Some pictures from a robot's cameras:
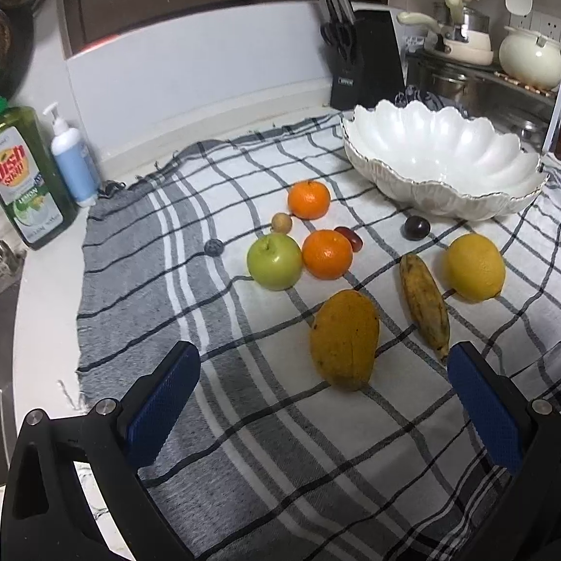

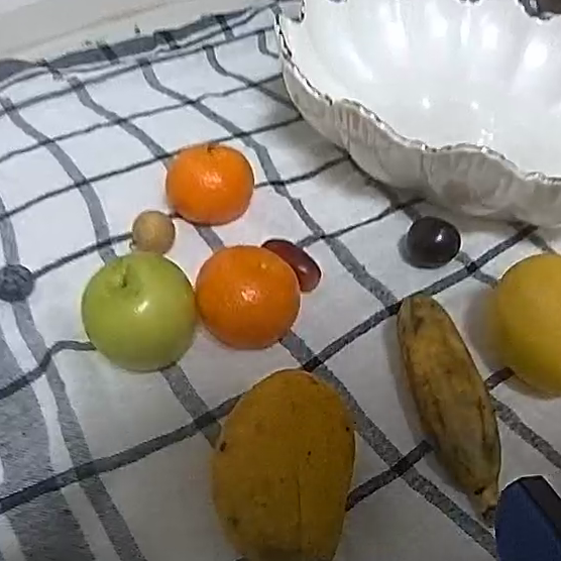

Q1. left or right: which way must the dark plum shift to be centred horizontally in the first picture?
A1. left

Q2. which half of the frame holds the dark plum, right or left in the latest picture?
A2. right

